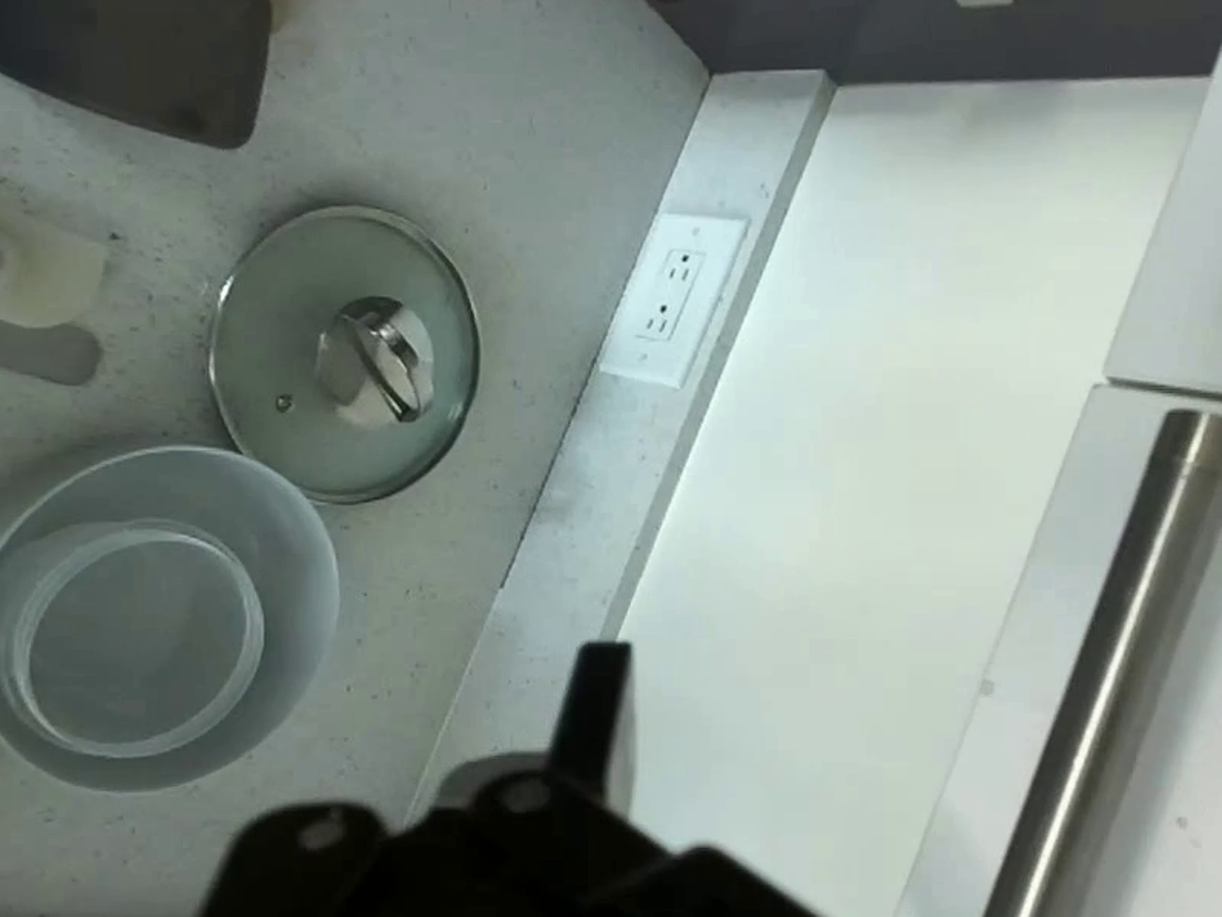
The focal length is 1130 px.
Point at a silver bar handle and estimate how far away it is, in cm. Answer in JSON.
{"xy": [1205, 493], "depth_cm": 21.0}
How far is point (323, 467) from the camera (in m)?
0.668
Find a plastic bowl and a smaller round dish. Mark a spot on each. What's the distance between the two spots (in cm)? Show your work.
Plastic bowl: at (209, 489), depth ≈ 55.7 cm
Smaller round dish: at (120, 596), depth ≈ 55.1 cm
Gap across the image ≈ 6.7 cm
Depth gap = 55.7 - 55.1 = 0.6 cm
Total distance = √(gap across the image² + depth gap²) = √(6.7² + 0.6²) = 6.7 cm
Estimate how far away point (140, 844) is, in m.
0.646
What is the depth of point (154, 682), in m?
0.578
